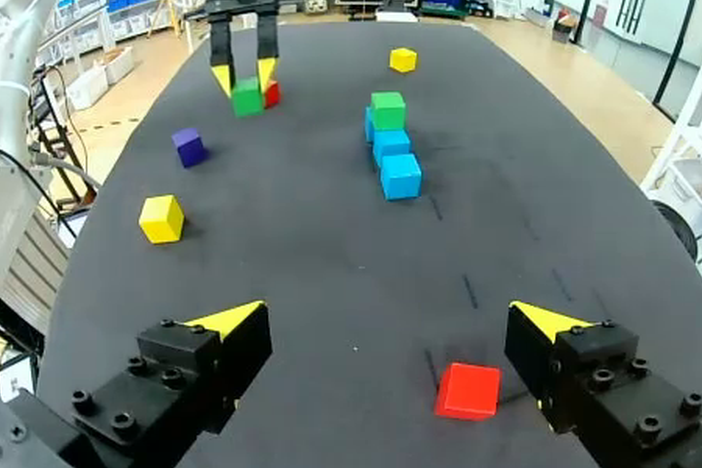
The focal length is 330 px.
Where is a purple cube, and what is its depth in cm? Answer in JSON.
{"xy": [187, 139], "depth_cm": 29.8}
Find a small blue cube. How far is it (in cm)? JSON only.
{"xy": [398, 172], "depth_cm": 29.1}
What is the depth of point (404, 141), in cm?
32.3
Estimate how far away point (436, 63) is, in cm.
56.0
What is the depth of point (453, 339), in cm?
21.3
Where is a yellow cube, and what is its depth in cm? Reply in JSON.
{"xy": [163, 217], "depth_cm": 22.1}
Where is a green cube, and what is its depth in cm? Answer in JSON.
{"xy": [387, 105], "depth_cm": 31.7}
